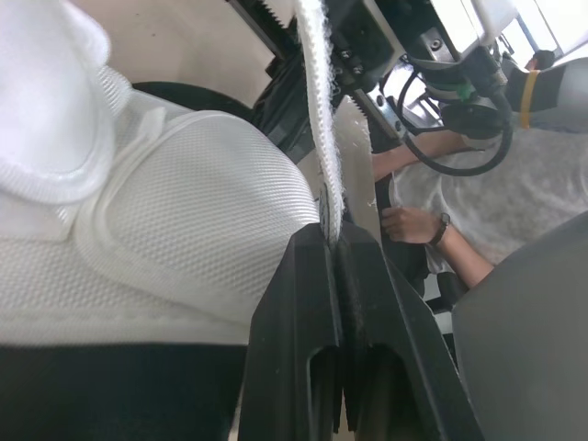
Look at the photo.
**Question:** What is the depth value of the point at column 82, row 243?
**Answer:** approximately 84 mm

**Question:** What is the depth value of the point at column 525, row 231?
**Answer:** approximately 764 mm

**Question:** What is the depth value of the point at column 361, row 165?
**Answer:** approximately 343 mm

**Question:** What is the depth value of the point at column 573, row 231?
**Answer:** approximately 264 mm

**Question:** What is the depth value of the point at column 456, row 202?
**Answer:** approximately 833 mm

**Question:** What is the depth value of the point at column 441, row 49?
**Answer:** approximately 150 mm

